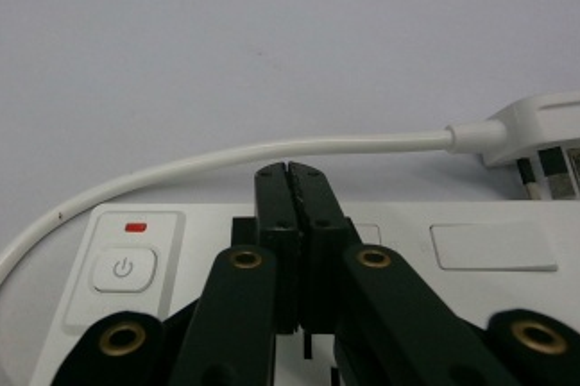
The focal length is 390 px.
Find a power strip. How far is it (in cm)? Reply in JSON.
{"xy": [534, 256], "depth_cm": 10.2}
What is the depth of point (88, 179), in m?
0.167
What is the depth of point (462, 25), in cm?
20.8
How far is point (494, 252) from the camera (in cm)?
10.4
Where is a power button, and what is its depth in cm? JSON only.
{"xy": [126, 265], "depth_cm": 11.2}
